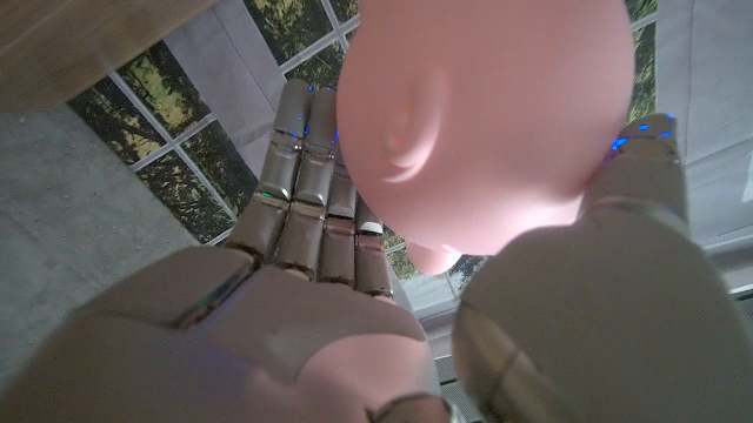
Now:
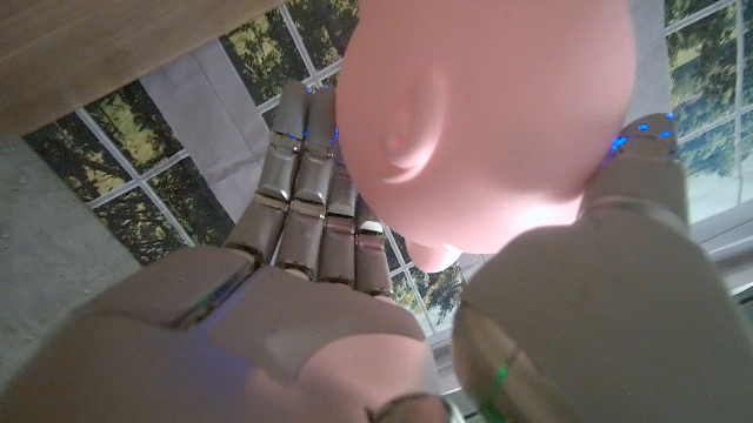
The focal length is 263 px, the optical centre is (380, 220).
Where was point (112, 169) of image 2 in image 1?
[148, 134]
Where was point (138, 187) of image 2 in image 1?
[172, 150]
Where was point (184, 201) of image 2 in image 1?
[215, 164]
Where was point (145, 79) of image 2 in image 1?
[169, 39]
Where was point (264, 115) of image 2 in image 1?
[286, 75]
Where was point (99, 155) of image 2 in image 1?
[135, 120]
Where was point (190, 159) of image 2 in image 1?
[217, 122]
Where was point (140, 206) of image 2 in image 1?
[176, 169]
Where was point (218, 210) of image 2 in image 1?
[247, 174]
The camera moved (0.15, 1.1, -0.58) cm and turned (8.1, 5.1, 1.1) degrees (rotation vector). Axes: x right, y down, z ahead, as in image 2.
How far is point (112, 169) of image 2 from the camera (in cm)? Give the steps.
Match in image 1: (148, 134)
Lens distortion: small
Without the rotation = (148, 134) rotated by (-8.1, -5.1, -1.1) degrees = (111, 173)
Parallax in y = 173 − 169 = 4 px, too small to triangulate
Estimated depth ≈ 48.1 cm
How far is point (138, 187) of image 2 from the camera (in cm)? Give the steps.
Match in image 1: (172, 150)
Lens distortion: small
Without the rotation = (172, 150) rotated by (-8.1, -5.1, -1.1) degrees = (136, 189)
Parallax in x = 136 − 138 = -2 px, too small to triangulate
Estimated depth ≈ 49.8 cm
